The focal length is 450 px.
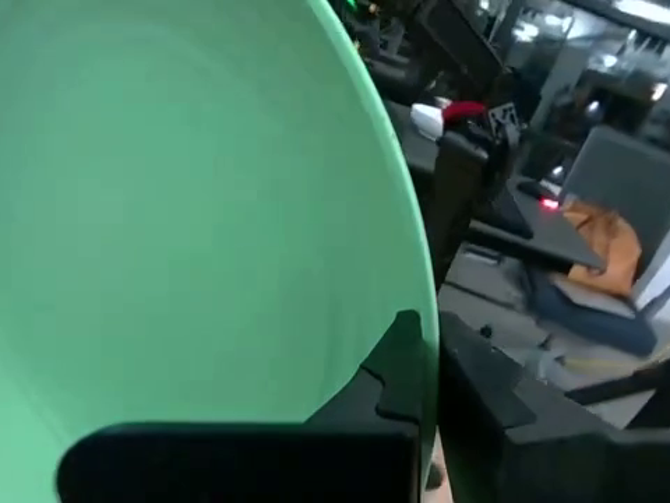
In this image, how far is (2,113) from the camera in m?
0.15

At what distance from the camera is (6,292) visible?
0.17 metres

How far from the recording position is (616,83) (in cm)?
277.0

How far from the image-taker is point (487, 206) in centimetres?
100.4

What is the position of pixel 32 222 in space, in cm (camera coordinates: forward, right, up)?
(16.1, -10.2, 1.0)

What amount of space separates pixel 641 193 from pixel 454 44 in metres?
1.63

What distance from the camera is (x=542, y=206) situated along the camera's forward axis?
116.2 centimetres

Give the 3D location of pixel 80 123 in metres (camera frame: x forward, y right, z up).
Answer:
(0.145, -0.078, 0.039)

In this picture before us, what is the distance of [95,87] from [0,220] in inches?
2.47

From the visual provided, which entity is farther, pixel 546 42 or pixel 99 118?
pixel 546 42

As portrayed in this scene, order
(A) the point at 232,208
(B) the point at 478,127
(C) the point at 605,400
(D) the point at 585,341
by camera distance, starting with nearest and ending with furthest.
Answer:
(A) the point at 232,208 → (B) the point at 478,127 → (C) the point at 605,400 → (D) the point at 585,341

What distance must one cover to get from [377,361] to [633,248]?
191.7 cm

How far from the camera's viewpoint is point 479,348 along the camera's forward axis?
0.08 metres

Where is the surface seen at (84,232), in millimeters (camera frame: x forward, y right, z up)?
(158, -83, 6)

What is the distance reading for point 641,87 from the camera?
8.964ft

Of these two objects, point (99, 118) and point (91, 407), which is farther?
point (91, 407)

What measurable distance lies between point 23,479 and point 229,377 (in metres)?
0.09

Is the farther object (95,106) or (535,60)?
(535,60)

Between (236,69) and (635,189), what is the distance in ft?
6.28

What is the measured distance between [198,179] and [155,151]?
1.6 cm

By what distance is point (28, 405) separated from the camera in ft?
0.57

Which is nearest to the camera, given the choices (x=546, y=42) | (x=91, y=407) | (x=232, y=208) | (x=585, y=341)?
(x=232, y=208)

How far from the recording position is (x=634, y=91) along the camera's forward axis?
2.75 metres
